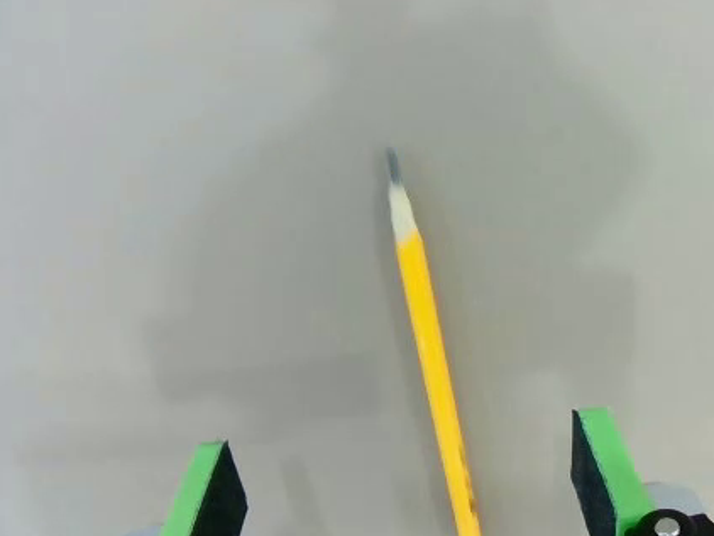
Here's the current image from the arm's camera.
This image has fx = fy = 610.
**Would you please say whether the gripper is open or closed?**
The gripper is open.

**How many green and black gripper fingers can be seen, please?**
Two gripper fingers

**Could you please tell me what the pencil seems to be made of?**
The pencil seems to be made of wood with a dark lead tip.

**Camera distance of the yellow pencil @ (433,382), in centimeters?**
About 18.4 cm

